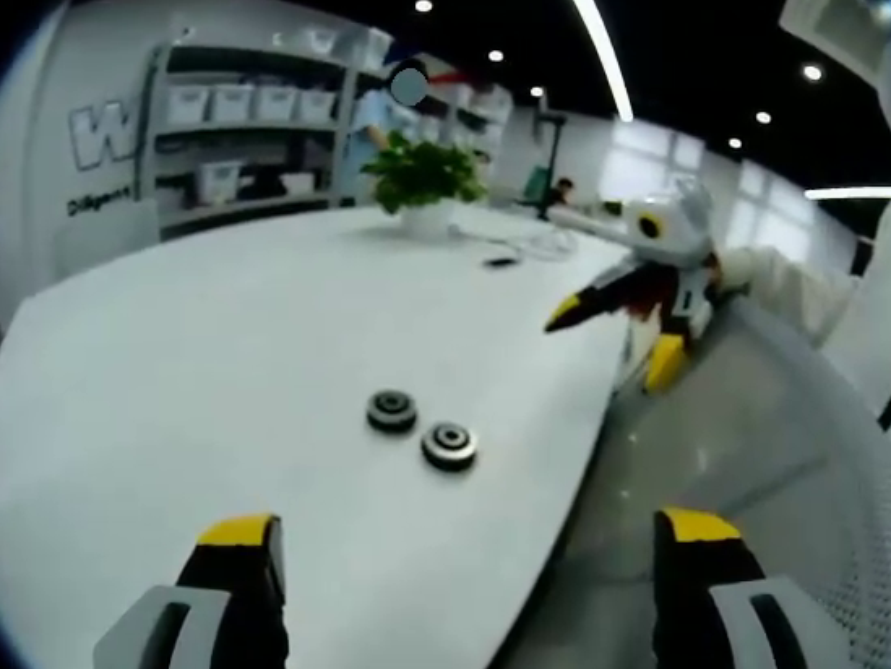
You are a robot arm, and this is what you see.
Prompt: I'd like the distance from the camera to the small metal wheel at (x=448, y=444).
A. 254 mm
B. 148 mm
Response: A.

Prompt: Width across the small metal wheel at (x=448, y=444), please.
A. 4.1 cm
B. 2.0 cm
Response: A.

